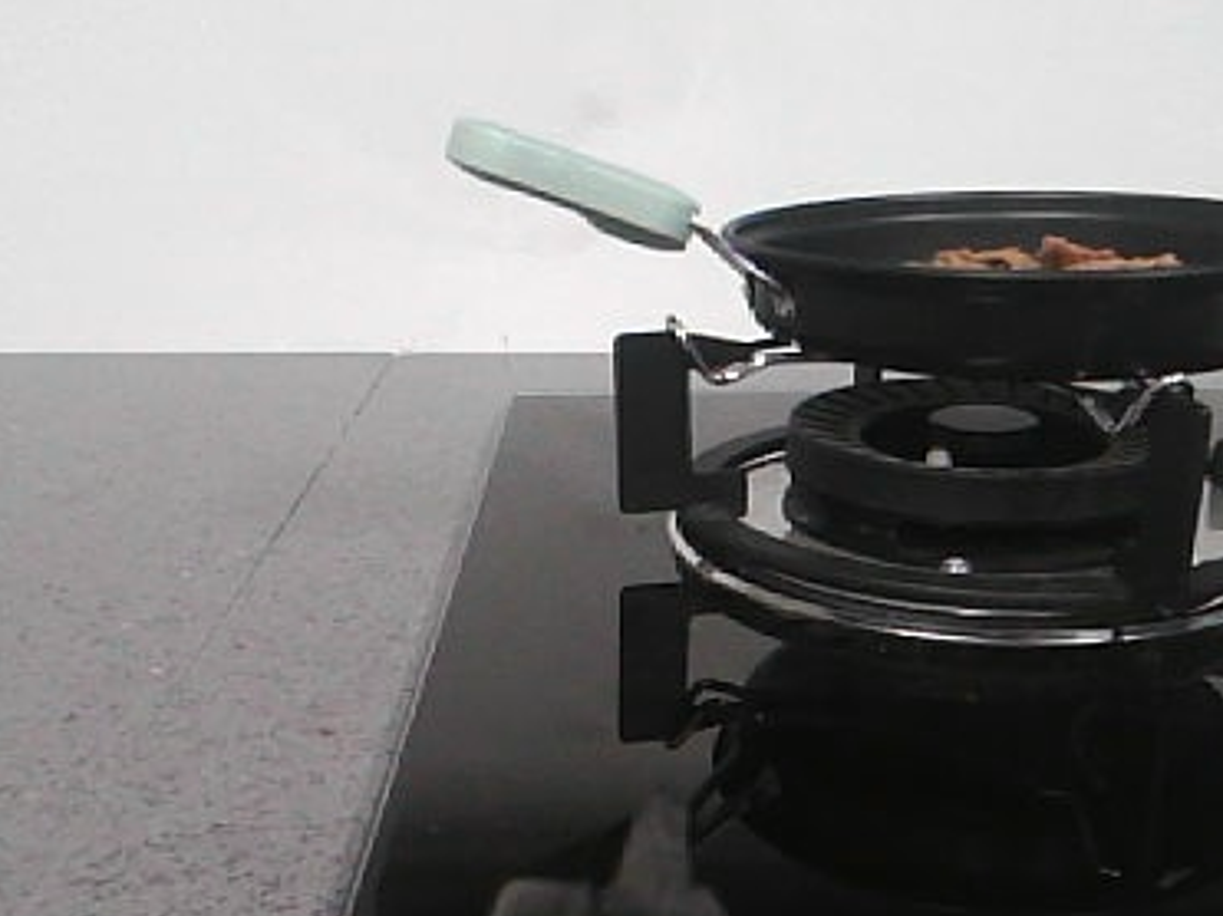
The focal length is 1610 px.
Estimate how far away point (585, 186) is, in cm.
39.0
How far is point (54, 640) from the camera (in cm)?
41.5
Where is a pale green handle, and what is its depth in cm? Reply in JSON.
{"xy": [627, 202], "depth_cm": 39.4}
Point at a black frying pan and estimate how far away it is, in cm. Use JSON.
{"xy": [838, 275], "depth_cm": 38.6}
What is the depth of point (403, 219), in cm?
70.1
